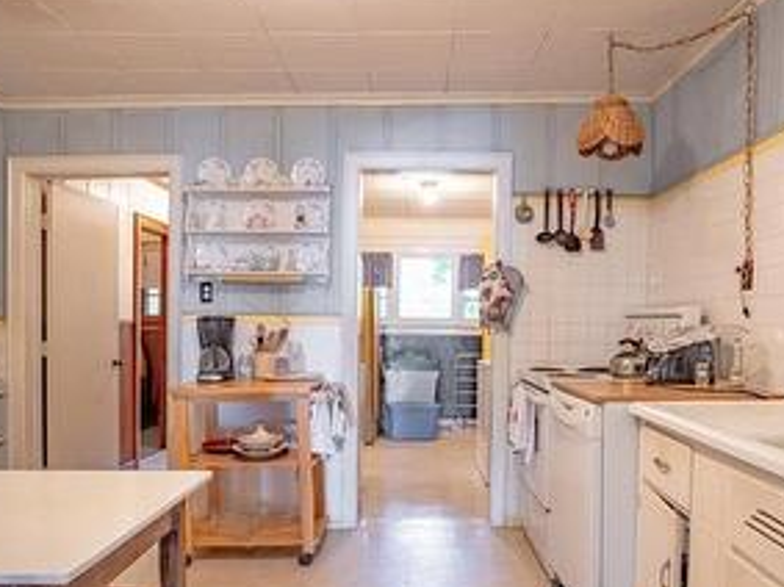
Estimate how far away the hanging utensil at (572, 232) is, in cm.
392.0
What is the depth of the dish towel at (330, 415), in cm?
360.5
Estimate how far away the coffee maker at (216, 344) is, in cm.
367.4
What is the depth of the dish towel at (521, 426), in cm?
349.8
